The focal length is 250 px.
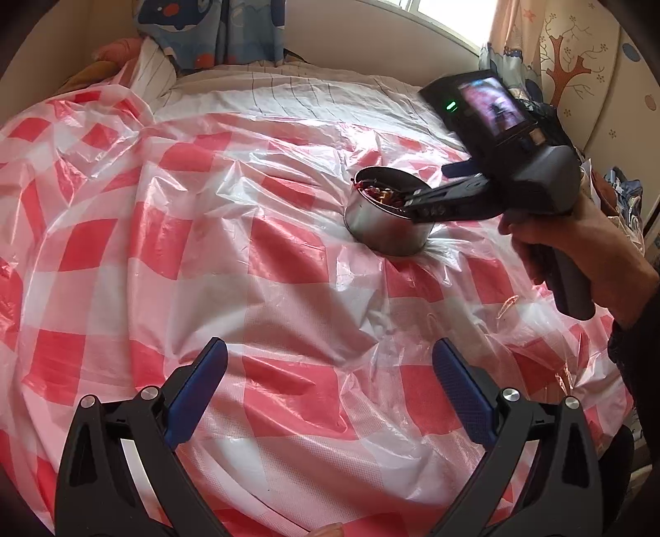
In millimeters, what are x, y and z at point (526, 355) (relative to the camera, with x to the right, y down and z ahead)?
(186, 81, 175)

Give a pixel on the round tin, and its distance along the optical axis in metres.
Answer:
(388, 223), 0.229 metres

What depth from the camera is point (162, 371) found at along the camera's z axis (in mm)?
114

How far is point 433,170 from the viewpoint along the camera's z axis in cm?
36.7

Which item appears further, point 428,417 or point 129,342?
point 428,417

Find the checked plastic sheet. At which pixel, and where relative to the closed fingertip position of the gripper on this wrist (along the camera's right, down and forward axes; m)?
[289, 256], offset (-0.027, -0.044, 0.048)

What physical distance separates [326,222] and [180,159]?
0.530 ft

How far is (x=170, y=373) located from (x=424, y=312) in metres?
0.19

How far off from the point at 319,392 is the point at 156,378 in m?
0.09

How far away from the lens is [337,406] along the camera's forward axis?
0.409 ft

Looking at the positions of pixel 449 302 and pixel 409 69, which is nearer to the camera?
pixel 449 302

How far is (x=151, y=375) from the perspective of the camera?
10.8 centimetres

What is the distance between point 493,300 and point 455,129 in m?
0.18

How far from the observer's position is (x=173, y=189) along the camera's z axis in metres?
0.19

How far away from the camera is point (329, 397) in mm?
129

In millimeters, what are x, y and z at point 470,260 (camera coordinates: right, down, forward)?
(154, -10, 246)

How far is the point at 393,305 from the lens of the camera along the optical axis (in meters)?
0.19

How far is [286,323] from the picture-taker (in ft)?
0.51

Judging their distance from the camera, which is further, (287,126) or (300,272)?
(287,126)
